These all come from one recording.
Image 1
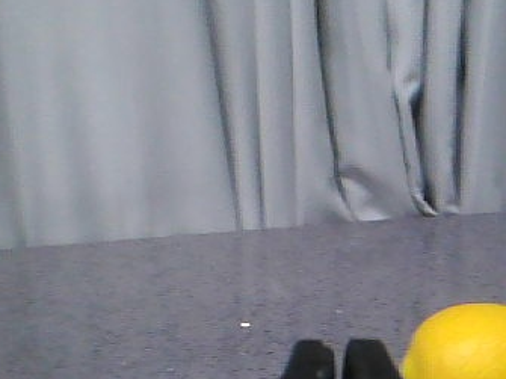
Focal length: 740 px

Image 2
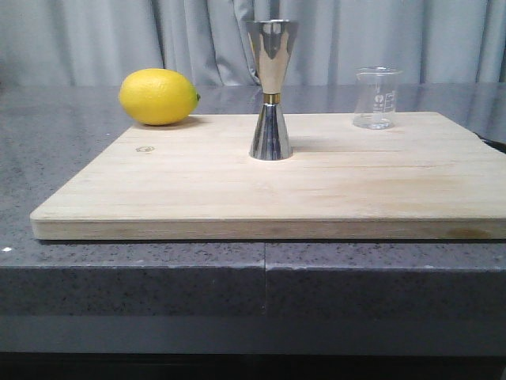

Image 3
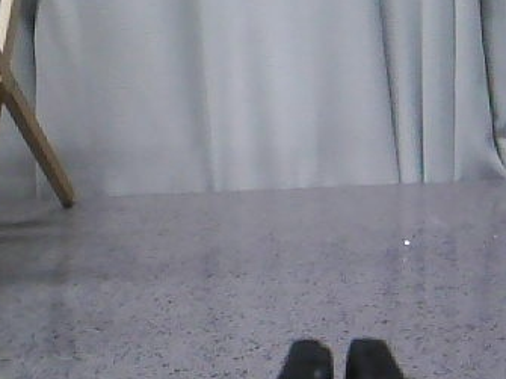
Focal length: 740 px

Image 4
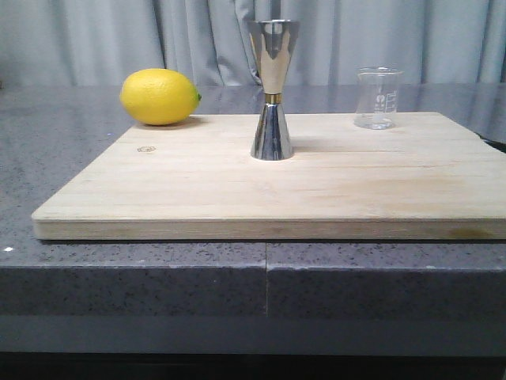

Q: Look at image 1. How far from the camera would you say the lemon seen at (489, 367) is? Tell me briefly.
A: Around 346 millimetres.
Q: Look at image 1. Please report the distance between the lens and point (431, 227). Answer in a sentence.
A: It's 726 millimetres away.
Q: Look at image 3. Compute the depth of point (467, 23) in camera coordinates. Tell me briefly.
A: 712 millimetres.
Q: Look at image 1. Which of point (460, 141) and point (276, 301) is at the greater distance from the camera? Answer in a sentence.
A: Point (460, 141) is further.
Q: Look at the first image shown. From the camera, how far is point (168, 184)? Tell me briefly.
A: Depth: 719 millimetres.
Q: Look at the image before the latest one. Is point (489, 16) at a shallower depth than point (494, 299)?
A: No.
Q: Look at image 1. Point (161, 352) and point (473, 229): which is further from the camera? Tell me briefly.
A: Farther: point (473, 229)
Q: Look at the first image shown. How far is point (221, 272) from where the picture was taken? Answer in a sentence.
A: The camera is 641 millimetres from point (221, 272).
